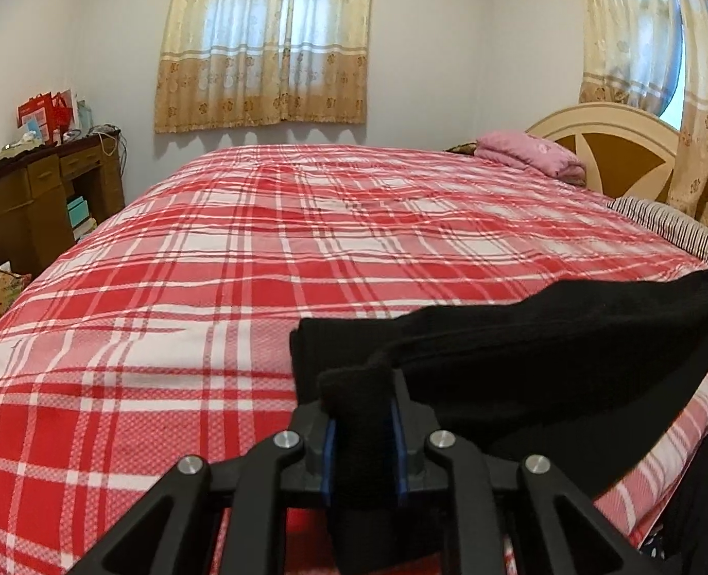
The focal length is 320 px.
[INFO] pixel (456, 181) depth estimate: 76.7 cm
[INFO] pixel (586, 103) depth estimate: 119.3 cm
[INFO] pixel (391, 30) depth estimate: 178.3 cm
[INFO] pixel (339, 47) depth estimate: 175.9 cm
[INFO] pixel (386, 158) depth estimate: 100.3 cm
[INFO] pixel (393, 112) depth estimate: 214.7 cm
